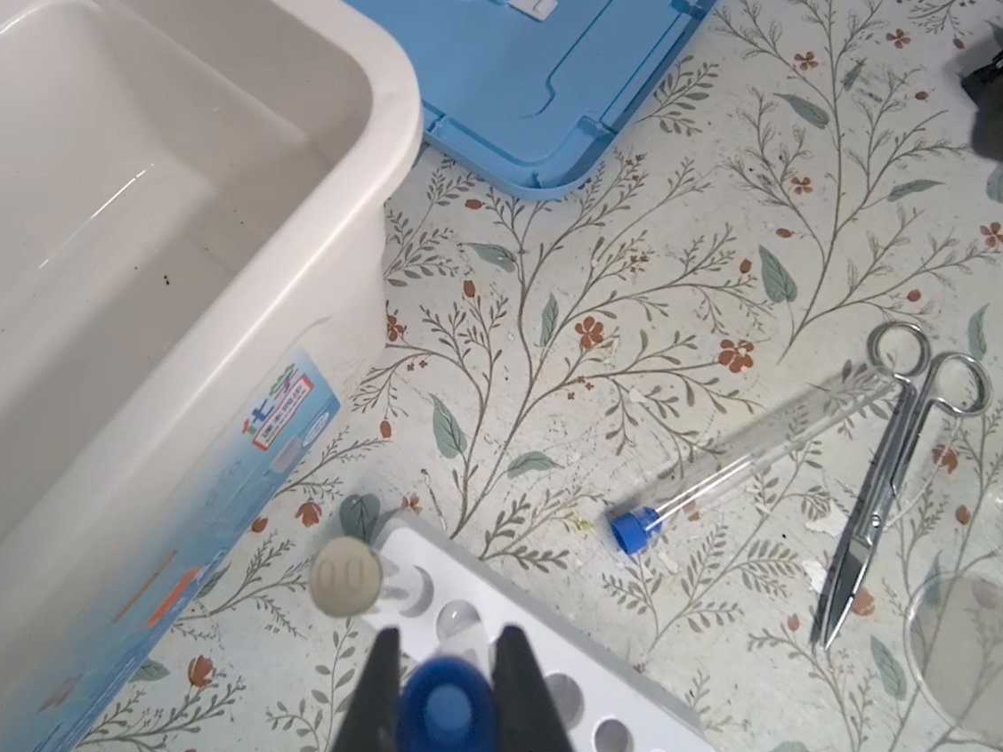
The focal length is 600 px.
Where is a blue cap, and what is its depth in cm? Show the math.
Pixel: (449, 700)
Edges: (398, 735), (494, 735)
Size in pixels = 494 - 398 = 96 px
Physical size ≈ 1.2 cm
Distance = focal length × physical size / size in pixels = 600 × 1.2 / 96 = 7.5 cm
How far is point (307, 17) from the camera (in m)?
0.171
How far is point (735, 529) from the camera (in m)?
0.283
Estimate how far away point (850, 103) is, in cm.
36.3
